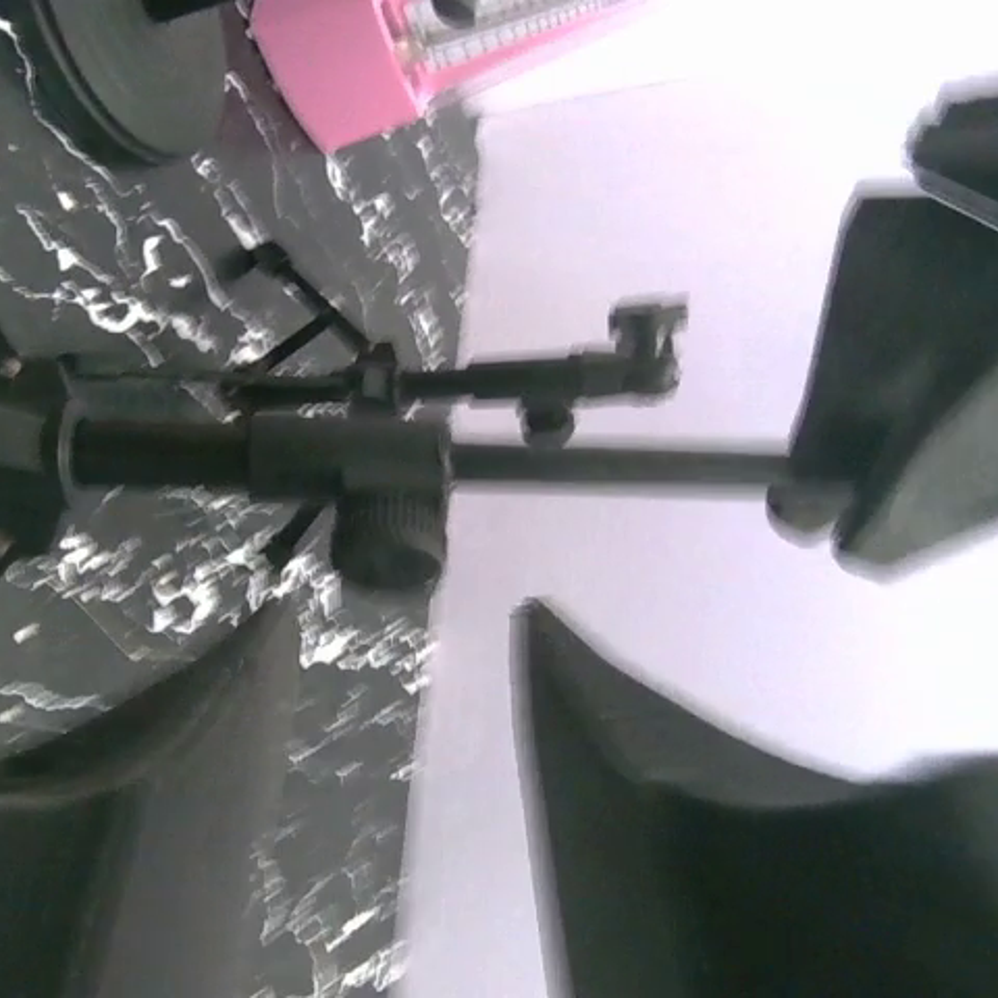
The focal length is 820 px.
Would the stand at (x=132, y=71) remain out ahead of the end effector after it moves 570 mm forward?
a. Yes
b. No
b
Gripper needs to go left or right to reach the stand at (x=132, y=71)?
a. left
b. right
a
